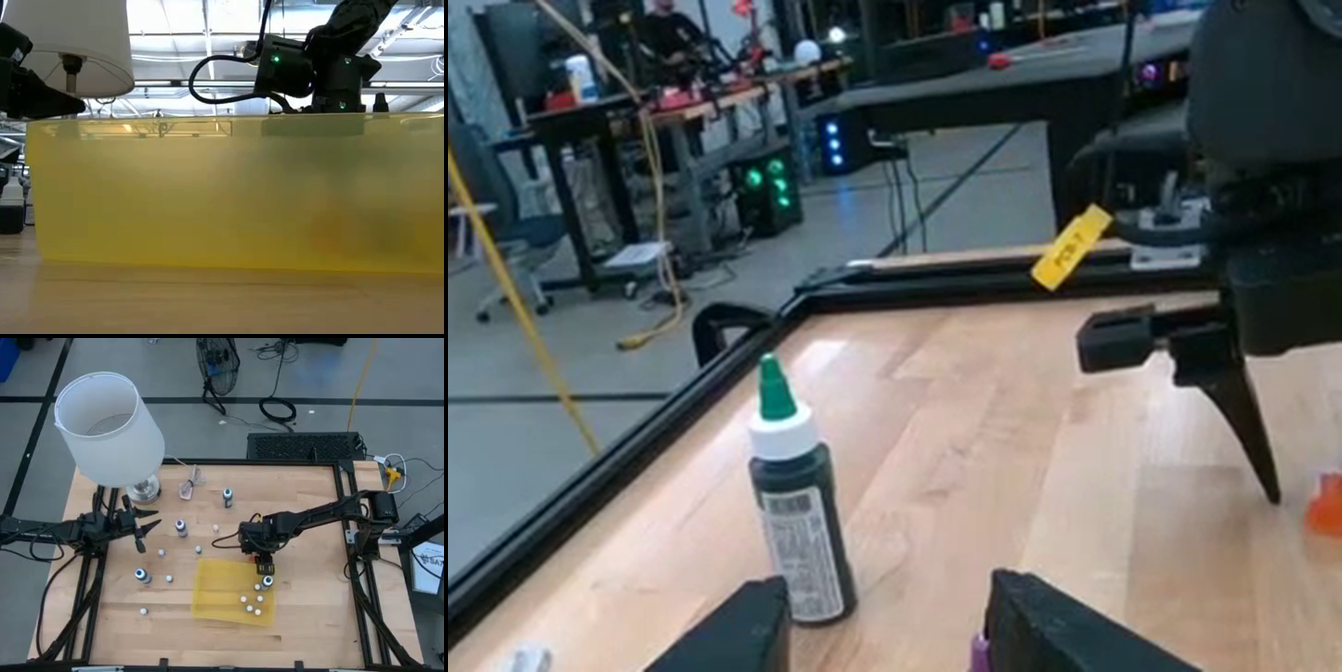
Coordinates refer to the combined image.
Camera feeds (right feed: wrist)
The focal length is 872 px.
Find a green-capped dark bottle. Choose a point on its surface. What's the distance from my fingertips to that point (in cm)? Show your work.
Where the fingertips would meet: at (882, 596), depth ≈ 11.0 cm
Green-capped dark bottle: at (795, 504), depth ≈ 36.0 cm
Forward = object depth - fingertip depth = 36.0 - 11.0 = 25.0 cm
Right of the fingertips ≈ -1.3 cm
Down from the fingertips ≈ 0.6 cm
Total distance = sqrt(forward^2 + right^2 + down^2) = sqrt(25.0^2 + (-1.3)^2 + 0.6^2) = 25.0 cm
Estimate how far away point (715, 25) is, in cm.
436.8
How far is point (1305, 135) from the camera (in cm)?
28.4
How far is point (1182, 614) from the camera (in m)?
0.349
